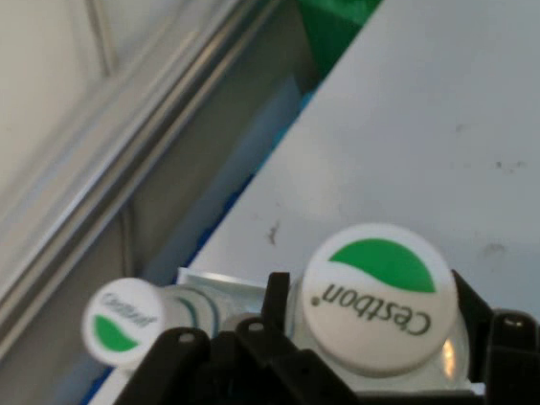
Q1. I need the actual distance from point (x=141, y=296) to point (x=427, y=77), not the on-screen one.
a. 30 cm
b. 49 cm
c. 80 cm
A1. a. 30 cm

Q2. How much distance separates the camera from point (x=272, y=104)?
a. 39 cm
b. 81 cm
A2. b. 81 cm

Q3. Give the depth of point (x=156, y=328) relative to the camera.
a. 20 cm
b. 35 cm
c. 7 cm
d. 12 cm
A3. a. 20 cm

Q4. Would you say point (x=204, y=49) is behind point (x=297, y=36), depth-wise, from the camera's view?
a. Yes
b. No
A4. b. No

